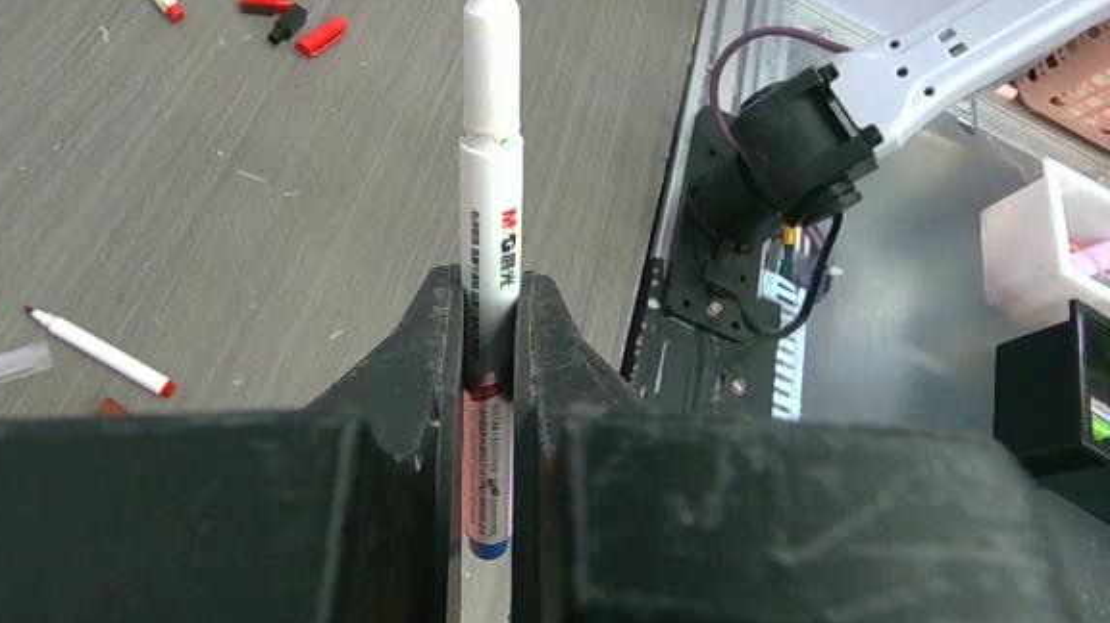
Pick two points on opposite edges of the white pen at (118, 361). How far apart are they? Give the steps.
True size ≈ 8.9 cm
Opposite edges: (26, 308), (174, 393)
Size in the image = √((174 - 26)² + (393 - 308)²) = 171 px
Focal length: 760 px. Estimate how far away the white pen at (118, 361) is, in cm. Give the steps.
Distance = focal length × true size / size in the image = 760 × 8.9 / 171 = 39.6 cm
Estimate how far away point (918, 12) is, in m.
0.744
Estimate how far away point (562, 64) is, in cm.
60.9
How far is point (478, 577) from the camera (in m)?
0.406
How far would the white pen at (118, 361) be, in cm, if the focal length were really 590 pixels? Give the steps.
Distance = focal length × true size / size in the image = 590 × 8.9 / 171 = 30.7 cm
